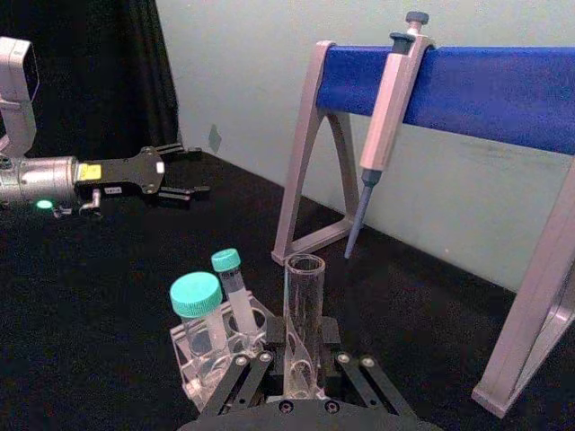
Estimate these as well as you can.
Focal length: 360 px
I need to know: is the test tube seen at (304, 287) over 30 cm from the camera?
Answer: No
Distance of point (189, 340) from the lens? Tell me briefly.
Answer: Point (189, 340) appears at a camera distance of 25.3 cm.
Which one is more distant from the lens: point (178, 66) or point (356, 385)? Tell me briefly.
Answer: Of point (178, 66) and point (356, 385), the more distant from the viewpoint is point (178, 66).
So how far away from us is point (312, 277) in this picture? Tell me briefly.
Answer: The z-distance from the camera to point (312, 277) is 14.0 cm.
I want to know how far point (23, 278) is from the camera. Tell me briefly.
Answer: In camera coordinates, point (23, 278) has a depth of 48.3 cm.
